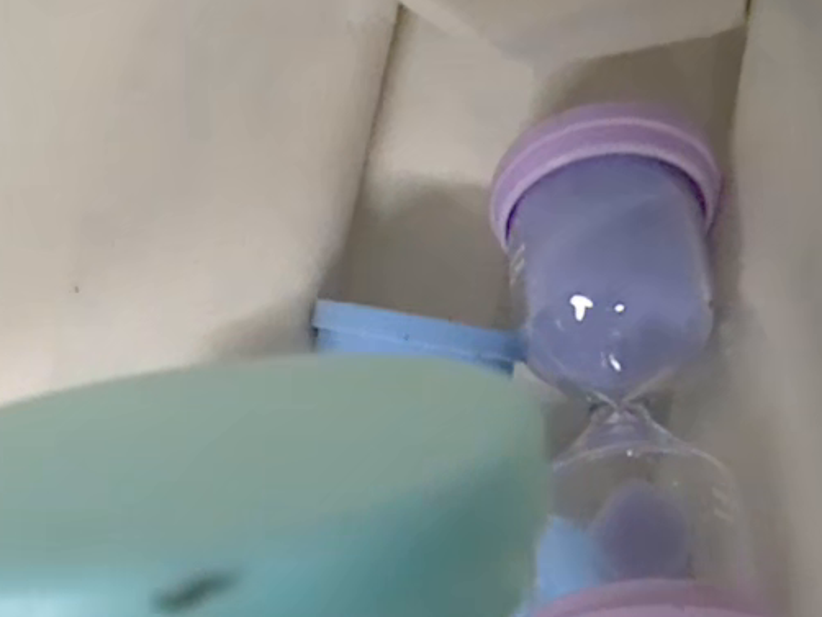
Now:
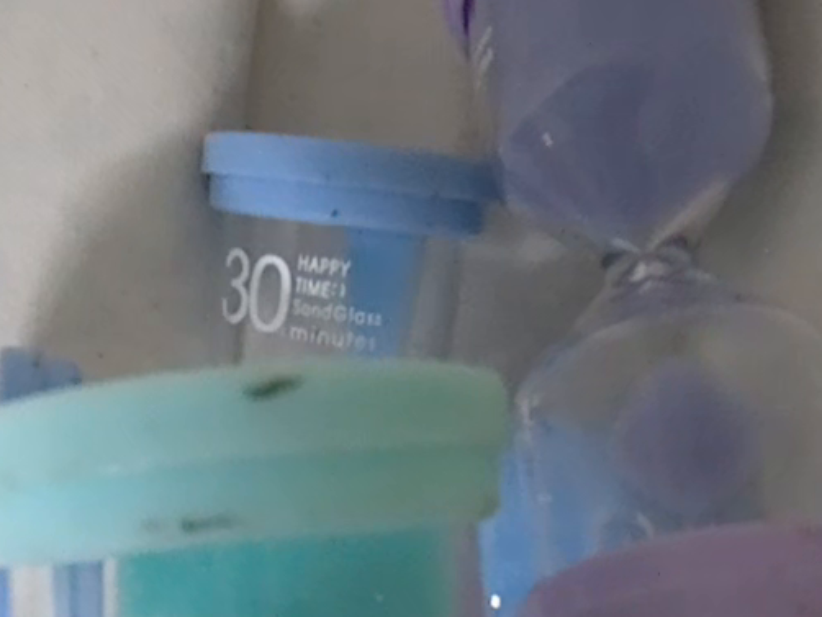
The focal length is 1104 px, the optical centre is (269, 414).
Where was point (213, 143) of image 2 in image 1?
[322, 307]
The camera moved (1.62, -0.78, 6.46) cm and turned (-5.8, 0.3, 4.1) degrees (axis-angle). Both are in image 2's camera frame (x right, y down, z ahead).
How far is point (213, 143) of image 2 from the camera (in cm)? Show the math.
In image 1: (322, 307)
Lens distortion: small, but non-square pixels can throw off triangulation
Depth ≈ 14.9 cm
